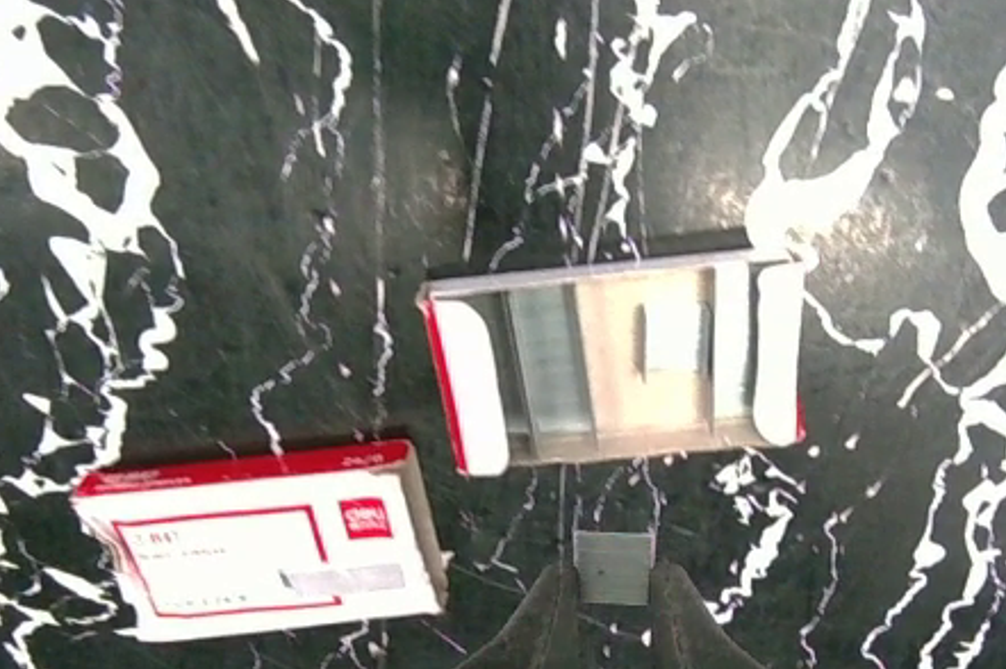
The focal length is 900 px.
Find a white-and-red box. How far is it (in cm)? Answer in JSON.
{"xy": [317, 538], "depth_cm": 18.5}
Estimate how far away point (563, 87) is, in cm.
15.1
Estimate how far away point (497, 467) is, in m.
0.178
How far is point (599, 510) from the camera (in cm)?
20.0
